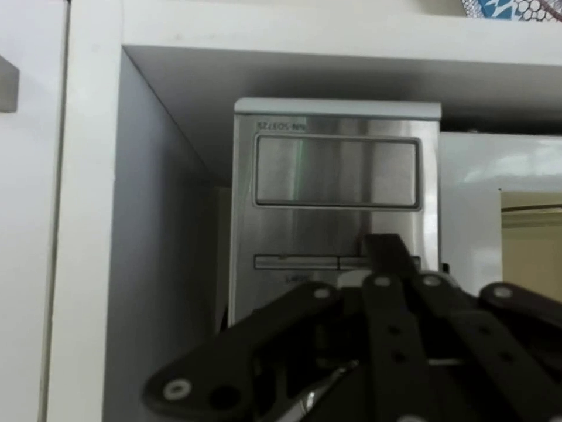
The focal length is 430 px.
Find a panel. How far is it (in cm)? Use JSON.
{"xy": [298, 231], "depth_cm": 17.3}
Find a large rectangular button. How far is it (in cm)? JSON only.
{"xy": [336, 172], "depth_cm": 17.4}
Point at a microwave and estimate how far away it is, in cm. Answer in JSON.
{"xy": [464, 194], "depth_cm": 21.1}
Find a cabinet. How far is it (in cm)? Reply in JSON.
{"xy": [93, 264], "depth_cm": 15.7}
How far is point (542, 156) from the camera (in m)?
0.22
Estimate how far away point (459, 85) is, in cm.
19.6
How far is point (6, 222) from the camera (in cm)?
15.4
